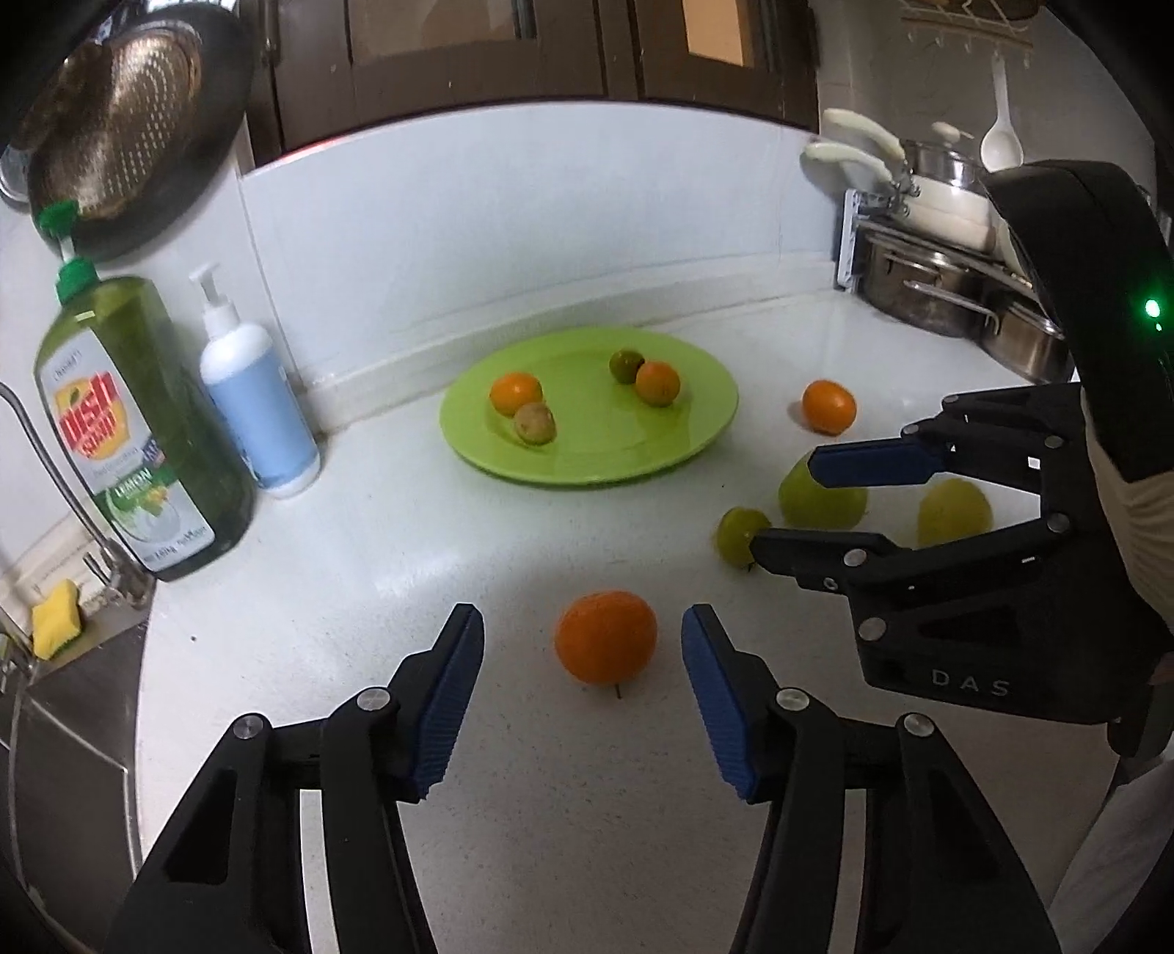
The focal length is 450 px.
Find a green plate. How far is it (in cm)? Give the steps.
Pixel: (705, 368)
Opposite edges: (439, 413), (739, 401)
Apparent span = √((739 − 439)² + (413 − 401)²) = 300 px
Real span ≈ 21.9 cm
Depth = focal length × real span / apparent span = 450 × 21.9 / 300 = 32.9 cm
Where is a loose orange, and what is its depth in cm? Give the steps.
Pixel: (606, 637)
Opposite edges: (574, 677), (640, 597)
Apparent span = √((640 − 574)² + (677 − 597)²) = 104 px
Real span ≈ 4.1 cm
Depth = focal length × real span / apparent span = 450 × 4.1 / 104 = 17.7 cm
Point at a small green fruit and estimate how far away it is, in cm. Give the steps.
Pixel: (738, 533)
Opposite edges: (726, 563), (751, 508)
Apparent span = √((751 − 726)² + (563 − 508)²) = 60 px
Real span ≈ 3.0 cm
Depth = focal length × real span / apparent span = 450 × 3.0 / 60 = 22.5 cm
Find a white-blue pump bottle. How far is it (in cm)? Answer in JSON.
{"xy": [254, 390], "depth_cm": 24.0}
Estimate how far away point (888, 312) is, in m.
0.493
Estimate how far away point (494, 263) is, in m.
0.366
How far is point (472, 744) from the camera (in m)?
0.163
